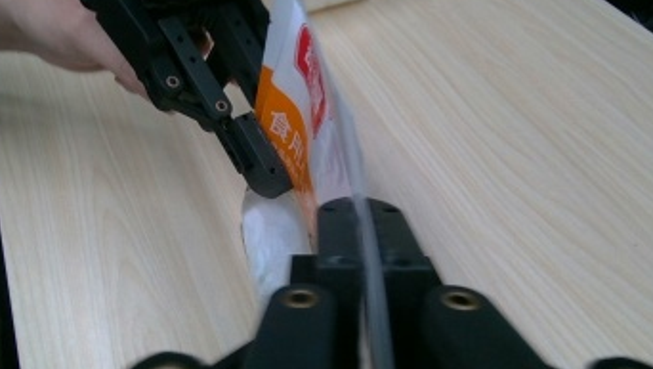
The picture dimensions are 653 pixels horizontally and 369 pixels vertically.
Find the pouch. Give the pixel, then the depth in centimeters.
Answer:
(293,115), 16.6 centimeters

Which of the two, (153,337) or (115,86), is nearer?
(153,337)

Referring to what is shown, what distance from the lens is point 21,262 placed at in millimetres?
266

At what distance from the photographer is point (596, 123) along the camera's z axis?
0.349 metres

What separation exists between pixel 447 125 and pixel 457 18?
5.66 inches

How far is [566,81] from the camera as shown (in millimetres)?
375

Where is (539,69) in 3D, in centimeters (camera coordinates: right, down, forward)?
(19.2, -10.3, 38.3)

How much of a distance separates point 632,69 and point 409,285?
42.4 cm

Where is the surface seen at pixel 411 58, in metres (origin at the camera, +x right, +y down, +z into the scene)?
(0.077, -0.115, 0.385)

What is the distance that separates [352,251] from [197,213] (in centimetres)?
23.2

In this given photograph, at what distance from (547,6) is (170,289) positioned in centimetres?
44.6

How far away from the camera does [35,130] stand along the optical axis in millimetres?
326

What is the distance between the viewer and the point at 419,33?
0.406 m

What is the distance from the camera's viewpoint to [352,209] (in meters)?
0.102

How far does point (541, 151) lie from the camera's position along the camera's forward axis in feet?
1.084

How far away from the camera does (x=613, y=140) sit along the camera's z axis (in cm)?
33.9

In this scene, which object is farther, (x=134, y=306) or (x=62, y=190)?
(x=62, y=190)

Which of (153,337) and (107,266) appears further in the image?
(107,266)
